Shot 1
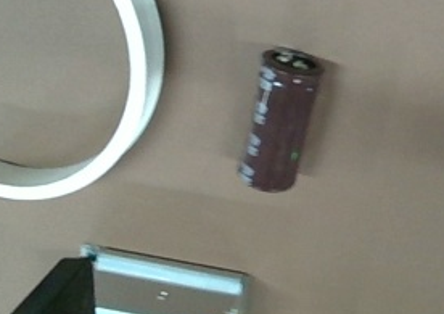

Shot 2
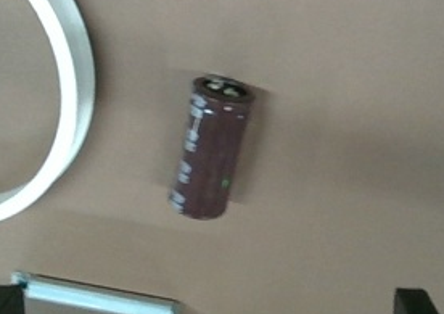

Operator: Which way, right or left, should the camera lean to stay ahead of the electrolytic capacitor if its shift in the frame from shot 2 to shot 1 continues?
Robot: right
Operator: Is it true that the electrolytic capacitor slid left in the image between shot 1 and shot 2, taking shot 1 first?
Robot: yes
